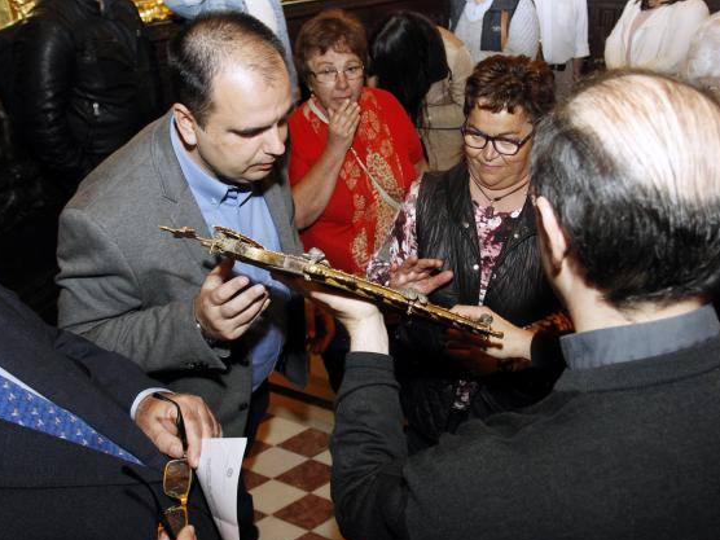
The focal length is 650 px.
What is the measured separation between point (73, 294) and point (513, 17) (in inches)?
180

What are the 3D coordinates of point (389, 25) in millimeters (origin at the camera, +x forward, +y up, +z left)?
(3991, 1508, -182)

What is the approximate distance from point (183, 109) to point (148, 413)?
35.1 inches

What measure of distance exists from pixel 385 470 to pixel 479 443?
0.26m

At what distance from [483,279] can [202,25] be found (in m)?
1.23

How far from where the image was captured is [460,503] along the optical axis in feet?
3.39

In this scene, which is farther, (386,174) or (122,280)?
(386,174)

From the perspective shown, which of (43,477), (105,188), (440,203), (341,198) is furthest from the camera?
(341,198)

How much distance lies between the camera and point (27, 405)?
58.6 inches

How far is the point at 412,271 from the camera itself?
214cm

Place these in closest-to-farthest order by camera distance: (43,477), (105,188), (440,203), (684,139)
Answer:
(684,139)
(43,477)
(105,188)
(440,203)

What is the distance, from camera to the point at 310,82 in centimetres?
314

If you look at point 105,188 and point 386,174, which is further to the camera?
point 386,174

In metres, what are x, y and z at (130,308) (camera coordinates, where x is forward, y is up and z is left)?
(2.07, -0.12, 0.71)

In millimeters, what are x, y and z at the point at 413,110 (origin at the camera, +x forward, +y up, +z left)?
(4081, 1004, -341)

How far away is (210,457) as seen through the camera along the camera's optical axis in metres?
1.61

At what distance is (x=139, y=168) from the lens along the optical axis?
2044 millimetres

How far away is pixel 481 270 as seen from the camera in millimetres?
2262

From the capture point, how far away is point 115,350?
200 cm

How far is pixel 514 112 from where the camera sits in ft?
7.45

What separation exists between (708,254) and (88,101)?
3.78 m

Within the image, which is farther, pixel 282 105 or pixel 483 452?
pixel 282 105

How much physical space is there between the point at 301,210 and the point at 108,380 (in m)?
1.33
